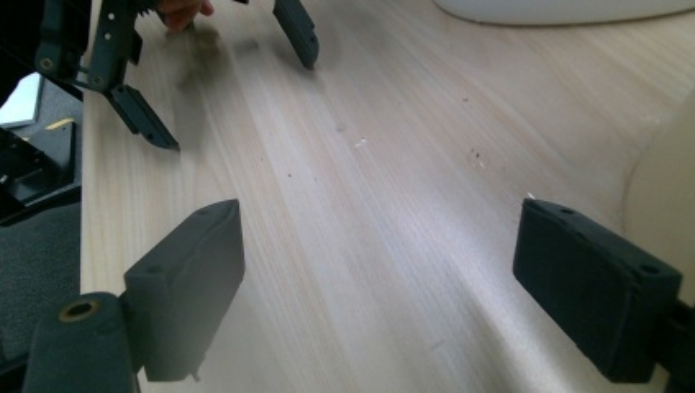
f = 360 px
ok so the surface at (325, 66) and the surface at (109, 228), which one is further away from the camera in this shot
Tell me briefly.
Answer:
Farther: the surface at (325, 66)
How far back from the surface at (582, 274) is the surface at (145, 223) along the optical axis in millimeters? Tell me briefly.
Answer:
110 mm behind.
How far is the surface at (628, 189) located from the surface at (474, 53) in millimeters? Tell me briefly.
Answer:
Approximately 106 mm.
Not the pixel distance, the real one: how far is the surface at (325, 66) from the surface at (109, 228) in millimeters? Tell me briefly.
Answer:
~153 mm
Let me know the depth of the surface at (407, 118). In millimeters, please. Tell me briefly.
Answer:
Depth: 186 mm.
